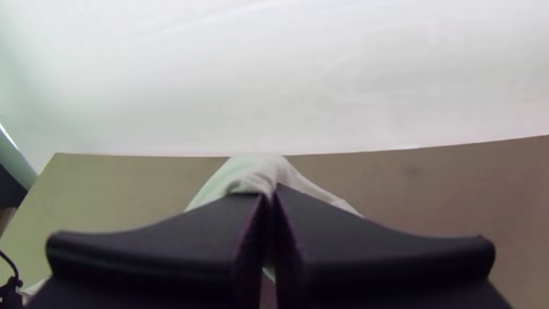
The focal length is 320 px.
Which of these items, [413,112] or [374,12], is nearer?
[374,12]

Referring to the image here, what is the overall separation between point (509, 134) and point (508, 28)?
0.178 meters

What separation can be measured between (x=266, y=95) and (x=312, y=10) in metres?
0.149

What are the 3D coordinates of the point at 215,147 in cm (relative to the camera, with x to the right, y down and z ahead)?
(-10.5, -1.2, 56.3)

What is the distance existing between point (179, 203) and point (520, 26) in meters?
0.548

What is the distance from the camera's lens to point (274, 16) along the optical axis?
354 millimetres

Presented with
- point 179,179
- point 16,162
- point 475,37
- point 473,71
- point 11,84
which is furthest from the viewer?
point 16,162

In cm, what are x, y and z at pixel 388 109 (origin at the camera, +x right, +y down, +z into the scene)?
(15.9, -6.0, 41.8)

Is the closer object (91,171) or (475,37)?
(475,37)

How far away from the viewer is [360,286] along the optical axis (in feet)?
0.131

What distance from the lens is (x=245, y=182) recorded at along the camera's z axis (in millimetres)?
99

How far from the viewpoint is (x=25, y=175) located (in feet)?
3.886

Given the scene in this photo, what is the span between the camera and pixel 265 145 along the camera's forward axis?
526mm

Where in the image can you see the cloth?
[256,170]

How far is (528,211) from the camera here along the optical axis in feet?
0.928

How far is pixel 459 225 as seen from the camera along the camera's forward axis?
1.035 feet

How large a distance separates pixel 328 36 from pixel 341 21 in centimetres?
2.6

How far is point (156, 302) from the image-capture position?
40 millimetres
